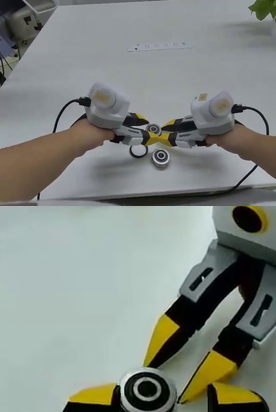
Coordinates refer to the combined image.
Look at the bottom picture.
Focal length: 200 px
What depth would a depth sensor at the camera report for pixel column 77, row 314? 21.4 centimeters
What's the additional depth of pixel column 63, row 260 compared with pixel column 251, row 384? 14.8 centimeters
Guess how far pixel column 237, row 398 is from the lens. 8.3 centimeters
Roughly how far is pixel column 18, row 228 from pixel column 143, row 260 in the actual scene? 35.3 centimeters
please estimate depth for pixel column 18, row 228 42.2 centimeters
Of pixel column 82, row 343 and pixel column 143, row 260, which one is farther from the camera? pixel column 143, row 260
Let me check the distance from pixel column 82, row 343 to pixel column 251, row 384. 16.1 centimeters
